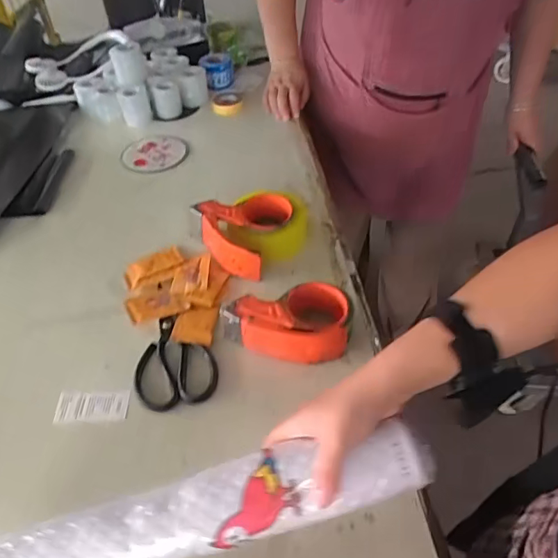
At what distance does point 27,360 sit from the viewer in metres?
0.661

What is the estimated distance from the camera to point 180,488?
426 mm

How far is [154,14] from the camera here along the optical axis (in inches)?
55.58

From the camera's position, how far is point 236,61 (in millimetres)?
1274

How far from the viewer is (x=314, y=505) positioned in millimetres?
405

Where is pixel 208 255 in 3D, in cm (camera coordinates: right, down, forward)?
(-11.1, -3.6, 76.4)

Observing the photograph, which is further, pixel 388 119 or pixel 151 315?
pixel 388 119

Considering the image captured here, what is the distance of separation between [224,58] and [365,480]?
110.5cm

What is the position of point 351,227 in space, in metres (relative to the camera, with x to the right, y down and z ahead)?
(0.215, -0.152, 1.487)

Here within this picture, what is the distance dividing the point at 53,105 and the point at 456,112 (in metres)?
0.923

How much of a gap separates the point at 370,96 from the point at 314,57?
301 mm

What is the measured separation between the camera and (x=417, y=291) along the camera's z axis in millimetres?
1739

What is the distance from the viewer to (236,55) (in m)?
1.269

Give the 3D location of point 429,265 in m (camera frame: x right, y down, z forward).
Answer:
(0.498, -0.045, 1.673)

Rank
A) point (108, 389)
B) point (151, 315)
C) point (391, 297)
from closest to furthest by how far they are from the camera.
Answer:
point (108, 389), point (151, 315), point (391, 297)

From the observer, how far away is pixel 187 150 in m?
1.011

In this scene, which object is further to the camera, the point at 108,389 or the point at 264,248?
the point at 264,248

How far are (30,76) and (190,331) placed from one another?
0.979 metres

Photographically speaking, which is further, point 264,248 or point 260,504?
point 264,248

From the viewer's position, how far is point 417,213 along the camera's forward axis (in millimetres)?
1454

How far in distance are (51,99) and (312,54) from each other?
0.639 meters

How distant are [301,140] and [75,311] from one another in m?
0.571

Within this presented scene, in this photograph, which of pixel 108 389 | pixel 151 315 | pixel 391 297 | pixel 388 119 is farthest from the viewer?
pixel 391 297
